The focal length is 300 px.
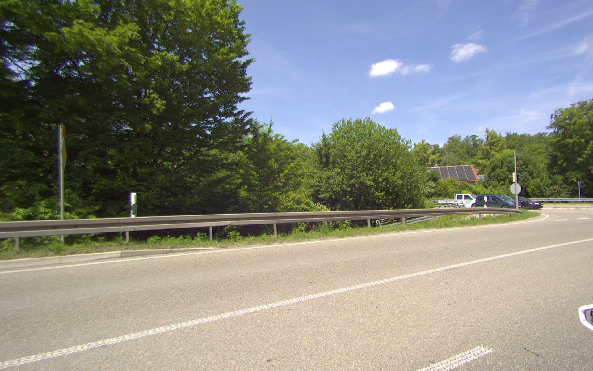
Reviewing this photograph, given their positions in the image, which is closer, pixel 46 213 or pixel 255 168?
pixel 46 213

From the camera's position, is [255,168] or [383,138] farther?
[383,138]

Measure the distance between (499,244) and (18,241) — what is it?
12.3 meters

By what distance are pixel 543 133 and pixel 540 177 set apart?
12487 mm

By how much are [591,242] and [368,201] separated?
44.6 ft

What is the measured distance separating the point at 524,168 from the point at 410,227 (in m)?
59.5

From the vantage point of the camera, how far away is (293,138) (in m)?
34.5

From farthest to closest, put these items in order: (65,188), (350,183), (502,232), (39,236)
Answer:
(350,183)
(502,232)
(65,188)
(39,236)

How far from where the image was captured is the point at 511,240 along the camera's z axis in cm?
912

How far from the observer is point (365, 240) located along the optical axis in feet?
27.8

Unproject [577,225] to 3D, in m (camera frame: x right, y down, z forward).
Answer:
(12.07, 1.59, 13.17)

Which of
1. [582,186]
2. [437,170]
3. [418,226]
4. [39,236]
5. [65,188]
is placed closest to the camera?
[39,236]

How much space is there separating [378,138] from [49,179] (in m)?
21.4

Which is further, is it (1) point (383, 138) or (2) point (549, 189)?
(2) point (549, 189)

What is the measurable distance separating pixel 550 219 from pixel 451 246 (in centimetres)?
1210

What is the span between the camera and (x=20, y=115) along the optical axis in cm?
839

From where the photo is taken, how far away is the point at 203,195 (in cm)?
1096

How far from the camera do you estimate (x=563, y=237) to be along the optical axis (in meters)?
9.77

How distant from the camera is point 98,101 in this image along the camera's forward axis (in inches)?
356

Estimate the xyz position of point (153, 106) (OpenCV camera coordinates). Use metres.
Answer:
(-4.12, -2.22, 8.61)

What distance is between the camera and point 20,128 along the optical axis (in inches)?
318

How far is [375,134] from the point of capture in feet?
74.4

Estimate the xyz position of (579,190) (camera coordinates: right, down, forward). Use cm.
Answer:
(4206, 45, 4562)
